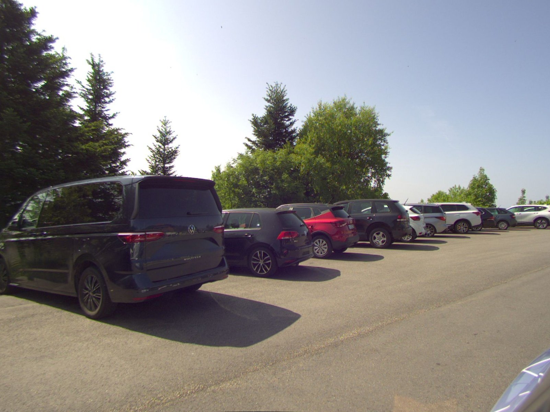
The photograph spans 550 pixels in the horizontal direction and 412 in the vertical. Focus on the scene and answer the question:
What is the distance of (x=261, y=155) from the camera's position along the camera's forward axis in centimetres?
1836

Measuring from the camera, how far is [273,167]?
18.4 metres

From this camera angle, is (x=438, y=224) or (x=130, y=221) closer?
(x=130, y=221)

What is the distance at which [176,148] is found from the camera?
68.3ft

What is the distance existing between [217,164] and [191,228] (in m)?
20.5

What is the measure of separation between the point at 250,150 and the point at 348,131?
6.49 m

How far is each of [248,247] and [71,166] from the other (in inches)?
279

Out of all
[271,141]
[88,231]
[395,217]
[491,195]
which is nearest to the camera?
[88,231]

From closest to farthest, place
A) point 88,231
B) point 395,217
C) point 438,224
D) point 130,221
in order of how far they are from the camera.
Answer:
point 130,221 → point 88,231 → point 395,217 → point 438,224

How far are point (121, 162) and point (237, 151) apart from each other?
796cm

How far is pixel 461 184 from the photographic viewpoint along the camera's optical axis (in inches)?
1325

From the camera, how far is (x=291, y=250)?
22.9ft

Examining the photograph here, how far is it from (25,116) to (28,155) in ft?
4.92

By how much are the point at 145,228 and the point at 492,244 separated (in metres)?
13.0

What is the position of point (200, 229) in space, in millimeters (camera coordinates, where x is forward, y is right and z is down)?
(4882, -1079, 320)

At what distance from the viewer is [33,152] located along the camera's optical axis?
30.7 feet

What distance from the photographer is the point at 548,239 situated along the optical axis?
14.9 metres

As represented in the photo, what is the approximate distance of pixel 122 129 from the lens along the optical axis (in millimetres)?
14963

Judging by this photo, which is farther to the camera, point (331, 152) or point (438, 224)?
point (331, 152)

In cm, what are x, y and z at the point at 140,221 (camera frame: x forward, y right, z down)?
(417, -167, 19)

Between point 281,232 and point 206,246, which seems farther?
point 281,232

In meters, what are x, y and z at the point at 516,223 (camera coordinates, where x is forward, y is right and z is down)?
(22.50, 15.38, 1.07)

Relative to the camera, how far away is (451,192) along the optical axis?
3453 centimetres
